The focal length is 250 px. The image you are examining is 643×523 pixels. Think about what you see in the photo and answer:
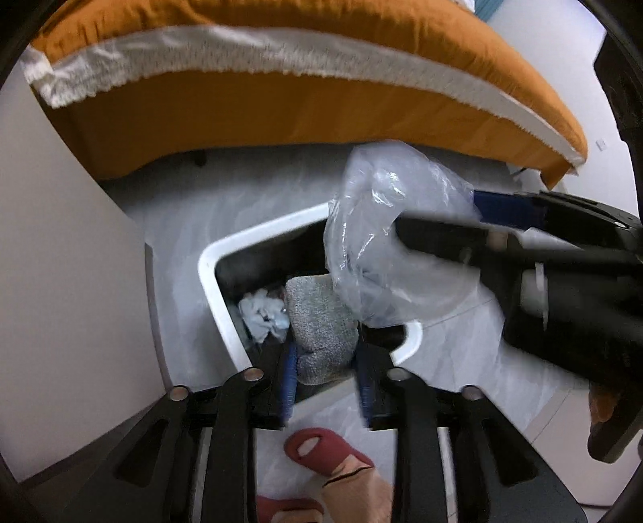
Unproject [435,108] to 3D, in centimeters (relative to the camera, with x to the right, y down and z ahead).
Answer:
(26.1, -37.2, 43.8)

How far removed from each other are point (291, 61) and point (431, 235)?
38.3 cm

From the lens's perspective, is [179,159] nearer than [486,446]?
No

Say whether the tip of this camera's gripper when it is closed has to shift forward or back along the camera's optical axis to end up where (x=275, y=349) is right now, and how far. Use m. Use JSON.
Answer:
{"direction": "back", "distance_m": 0.036}

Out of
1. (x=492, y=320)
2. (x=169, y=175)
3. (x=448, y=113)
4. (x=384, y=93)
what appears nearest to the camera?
(x=384, y=93)

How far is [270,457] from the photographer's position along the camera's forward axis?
44.4 centimetres

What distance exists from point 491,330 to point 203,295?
85.6cm

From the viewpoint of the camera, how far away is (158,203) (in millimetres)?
522

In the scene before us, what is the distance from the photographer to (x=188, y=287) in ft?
1.641

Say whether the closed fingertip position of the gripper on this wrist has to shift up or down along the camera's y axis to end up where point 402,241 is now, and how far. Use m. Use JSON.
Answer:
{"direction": "up", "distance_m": 0.046}

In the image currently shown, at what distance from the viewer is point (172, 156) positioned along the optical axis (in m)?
0.558

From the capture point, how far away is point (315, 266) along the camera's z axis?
19.49 inches

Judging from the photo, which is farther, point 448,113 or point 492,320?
point 492,320

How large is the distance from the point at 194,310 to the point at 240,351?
1.085 feet

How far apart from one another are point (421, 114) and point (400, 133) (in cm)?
8.5

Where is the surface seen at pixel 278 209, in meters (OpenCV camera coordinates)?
(-0.108, -0.149, 0.593)

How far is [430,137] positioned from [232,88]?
20.34 inches

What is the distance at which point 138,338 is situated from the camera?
0.324 metres

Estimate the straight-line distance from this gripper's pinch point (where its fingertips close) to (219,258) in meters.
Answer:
0.167

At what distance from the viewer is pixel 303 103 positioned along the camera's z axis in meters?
0.391

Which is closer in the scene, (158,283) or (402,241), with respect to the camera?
(402,241)

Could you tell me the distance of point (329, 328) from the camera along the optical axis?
0.329 ft

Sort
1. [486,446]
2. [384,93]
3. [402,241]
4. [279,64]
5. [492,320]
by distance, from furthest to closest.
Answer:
[492,320] → [384,93] → [279,64] → [402,241] → [486,446]

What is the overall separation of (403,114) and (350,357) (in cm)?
56.1

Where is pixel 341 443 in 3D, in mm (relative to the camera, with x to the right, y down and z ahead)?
(45, 394, 461)

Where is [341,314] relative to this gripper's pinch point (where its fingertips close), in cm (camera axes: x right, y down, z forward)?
(0.9, -1.6, -2.7)

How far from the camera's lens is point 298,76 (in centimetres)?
31.6
